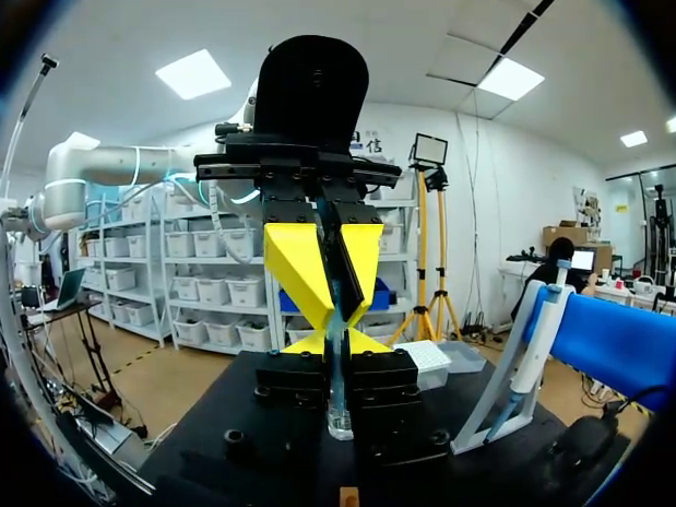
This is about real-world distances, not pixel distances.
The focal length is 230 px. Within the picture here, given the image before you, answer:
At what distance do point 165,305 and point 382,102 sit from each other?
3.364 meters

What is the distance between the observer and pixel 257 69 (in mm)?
1487

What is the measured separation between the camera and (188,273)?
224.3cm

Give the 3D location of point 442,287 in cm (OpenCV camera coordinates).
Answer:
(89.1, 29.8, 180.7)

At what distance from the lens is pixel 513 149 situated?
217.2cm

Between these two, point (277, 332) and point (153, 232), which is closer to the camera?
point (277, 332)

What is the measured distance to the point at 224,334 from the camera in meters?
1.817

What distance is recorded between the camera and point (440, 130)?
7.153 feet

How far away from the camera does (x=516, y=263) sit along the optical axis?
1.732m

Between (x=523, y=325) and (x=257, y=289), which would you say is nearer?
(x=523, y=325)

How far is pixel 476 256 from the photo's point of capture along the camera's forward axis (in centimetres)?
222.9

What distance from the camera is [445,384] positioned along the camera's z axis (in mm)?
417

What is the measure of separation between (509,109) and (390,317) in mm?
2871

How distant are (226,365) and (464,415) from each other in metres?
2.006

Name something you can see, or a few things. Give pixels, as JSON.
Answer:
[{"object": "clear test tube", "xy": [336, 367]}]

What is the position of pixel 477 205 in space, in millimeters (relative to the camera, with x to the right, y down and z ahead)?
(1582, -526, 2226)

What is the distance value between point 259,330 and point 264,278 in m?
0.457

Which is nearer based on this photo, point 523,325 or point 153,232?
point 523,325
